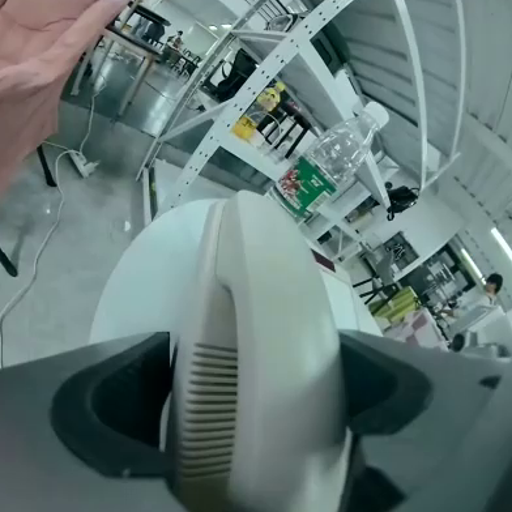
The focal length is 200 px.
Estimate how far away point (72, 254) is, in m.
0.626
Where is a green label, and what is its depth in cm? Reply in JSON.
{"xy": [304, 187], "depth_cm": 22.4}
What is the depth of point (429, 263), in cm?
463.4
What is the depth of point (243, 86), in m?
0.476
